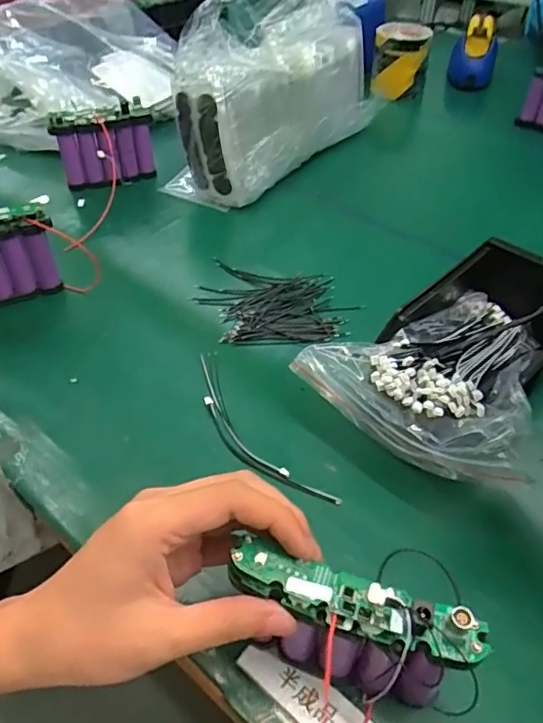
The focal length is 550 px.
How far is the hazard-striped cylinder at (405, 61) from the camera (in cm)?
89.6
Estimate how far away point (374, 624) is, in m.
0.260
